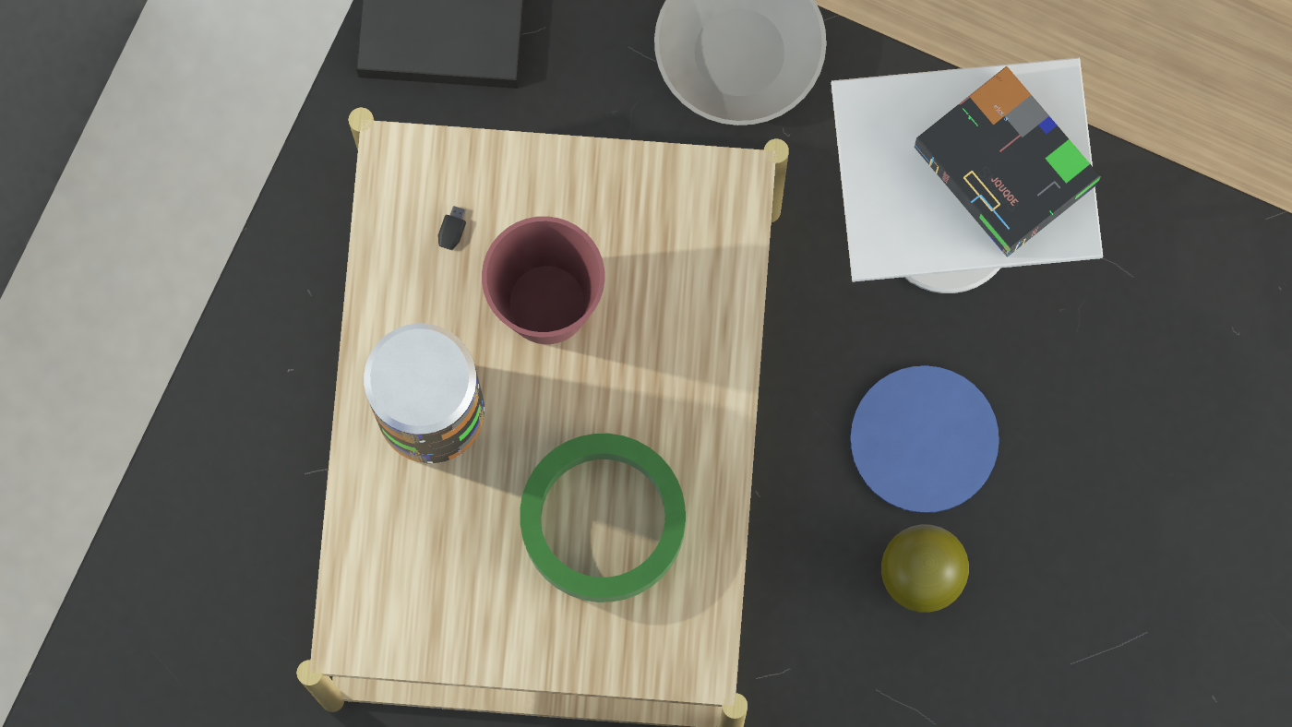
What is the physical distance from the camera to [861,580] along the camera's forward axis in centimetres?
266.0

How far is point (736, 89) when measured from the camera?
8.907 ft

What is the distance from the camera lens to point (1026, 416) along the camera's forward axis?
267.9cm

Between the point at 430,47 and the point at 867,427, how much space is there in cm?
38.4

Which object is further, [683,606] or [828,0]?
[828,0]

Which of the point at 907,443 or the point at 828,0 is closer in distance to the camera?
the point at 907,443

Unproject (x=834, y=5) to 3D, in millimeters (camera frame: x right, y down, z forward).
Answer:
(161, -306, 3468)

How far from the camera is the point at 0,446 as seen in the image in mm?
3610

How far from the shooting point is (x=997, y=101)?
8.216 feet

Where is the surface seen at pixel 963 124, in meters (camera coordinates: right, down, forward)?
(0.195, -0.147, 2.502)

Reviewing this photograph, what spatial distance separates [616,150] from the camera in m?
2.531

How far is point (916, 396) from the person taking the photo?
8.785 feet

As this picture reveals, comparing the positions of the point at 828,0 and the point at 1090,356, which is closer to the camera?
the point at 1090,356

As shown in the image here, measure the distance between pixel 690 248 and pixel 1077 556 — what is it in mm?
353

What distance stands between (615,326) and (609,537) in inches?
5.18

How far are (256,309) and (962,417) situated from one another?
47.2 centimetres

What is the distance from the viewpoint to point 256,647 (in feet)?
8.708
